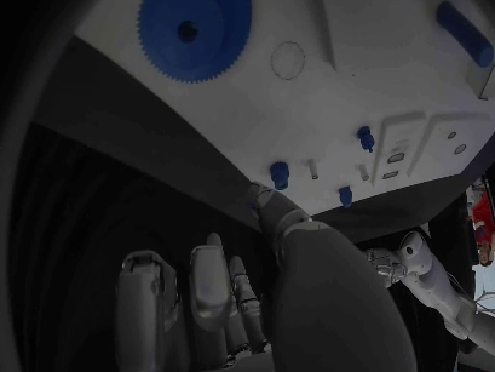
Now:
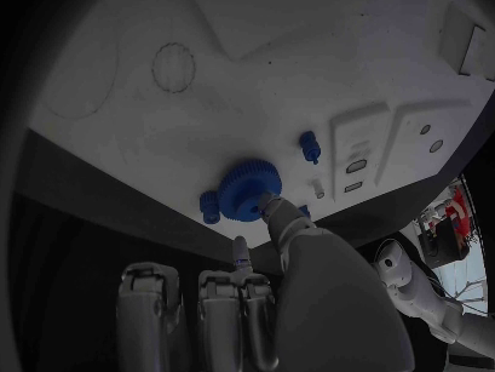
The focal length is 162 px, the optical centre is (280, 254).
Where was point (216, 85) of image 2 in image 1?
[312, 81]
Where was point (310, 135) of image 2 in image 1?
[366, 129]
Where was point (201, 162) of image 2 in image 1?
[282, 137]
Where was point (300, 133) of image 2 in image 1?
[360, 127]
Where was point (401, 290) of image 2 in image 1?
[420, 278]
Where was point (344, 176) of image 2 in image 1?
[385, 165]
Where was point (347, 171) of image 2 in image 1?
[388, 161]
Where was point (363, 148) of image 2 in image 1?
[403, 144]
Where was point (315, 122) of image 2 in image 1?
[371, 120]
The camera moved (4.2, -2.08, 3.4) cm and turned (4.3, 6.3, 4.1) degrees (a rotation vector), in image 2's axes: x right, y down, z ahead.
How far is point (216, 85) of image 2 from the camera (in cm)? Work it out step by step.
Match in image 1: (312, 81)
Lens distortion: too large to triangulate
Depth ~ 6.7 cm
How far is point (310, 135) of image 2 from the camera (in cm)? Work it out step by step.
Match in image 1: (366, 129)
Lens distortion: too large to triangulate
Depth ~ 11.4 cm
